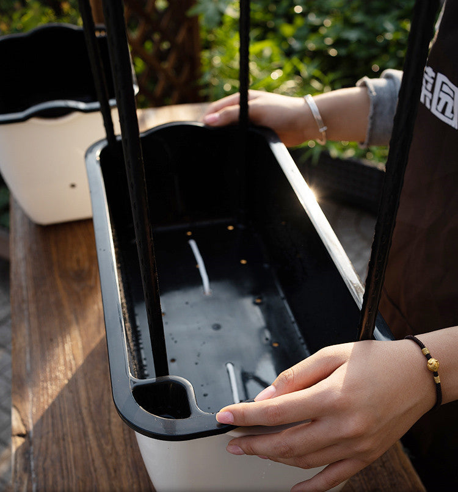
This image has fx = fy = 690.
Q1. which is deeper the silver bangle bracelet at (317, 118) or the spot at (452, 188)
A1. the silver bangle bracelet at (317, 118)

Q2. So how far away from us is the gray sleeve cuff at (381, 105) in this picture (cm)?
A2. 71.9 cm

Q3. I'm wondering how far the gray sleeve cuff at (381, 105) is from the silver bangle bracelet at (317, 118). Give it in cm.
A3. 7.1 cm

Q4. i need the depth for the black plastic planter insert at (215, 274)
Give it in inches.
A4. 29.7 in

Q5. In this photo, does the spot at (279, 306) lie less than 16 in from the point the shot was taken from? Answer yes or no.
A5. no

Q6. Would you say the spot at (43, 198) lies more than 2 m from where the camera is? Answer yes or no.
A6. no

